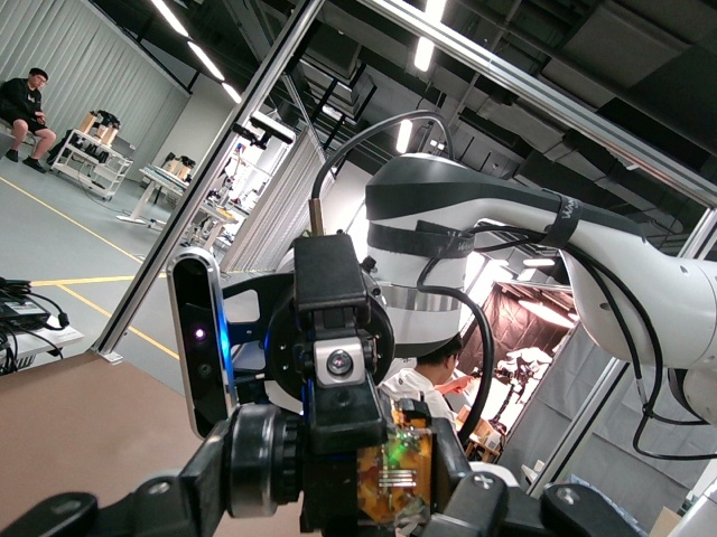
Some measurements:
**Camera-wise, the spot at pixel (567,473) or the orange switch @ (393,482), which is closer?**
The orange switch @ (393,482).

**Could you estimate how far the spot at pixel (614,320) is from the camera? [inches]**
~16.4 in.

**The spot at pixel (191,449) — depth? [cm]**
~96.7 cm.

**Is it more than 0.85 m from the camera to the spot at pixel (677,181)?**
Yes.

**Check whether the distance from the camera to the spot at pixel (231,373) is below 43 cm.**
Yes.

